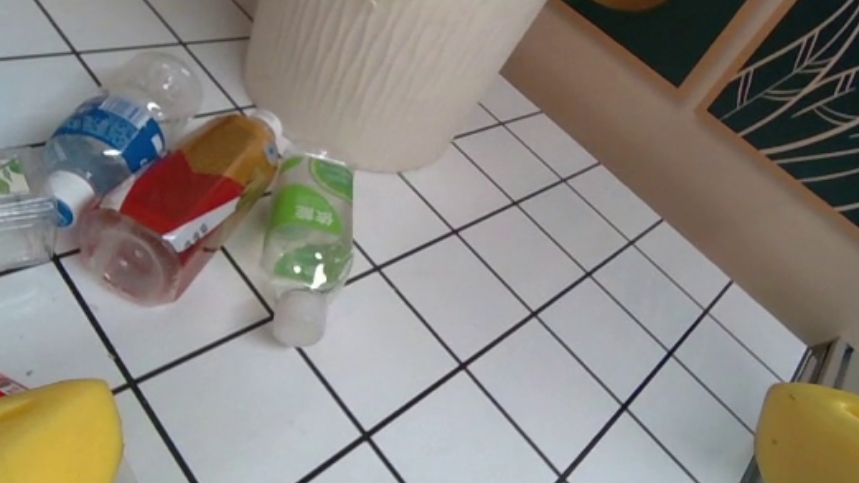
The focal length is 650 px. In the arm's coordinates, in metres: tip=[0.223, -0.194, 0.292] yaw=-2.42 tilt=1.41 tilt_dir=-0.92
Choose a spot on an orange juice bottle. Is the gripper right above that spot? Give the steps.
Orange juice bottle: pixel (152, 234)
Where the gripper would land: below the picture
Offset right in the picture ≈ -0.081 m
Offset up in the picture ≈ 0.222 m
Picture right, in the arm's axes = (cos(yaw), sin(yaw)) = (cos(-2.42), sin(-2.42)) = (-0.751, -0.661)
Picture up, in the arm's axes = (-sin(yaw), cos(yaw)) = (0.661, -0.751)
Move = offset right * picture right + offset up * picture up = -0.081 * (-0.751, -0.661) + 0.222 * (0.661, -0.751) = (0.208, -0.113) m
New position = tip + move = (0.223, -0.194) + (0.208, -0.113) = (0.431, -0.307) m
Length of the move = sqrt(0.208^2 + (-0.113)^2) = 0.237 m
Lined up (within 0.02 m)? 0.237 >= 0.02, so no
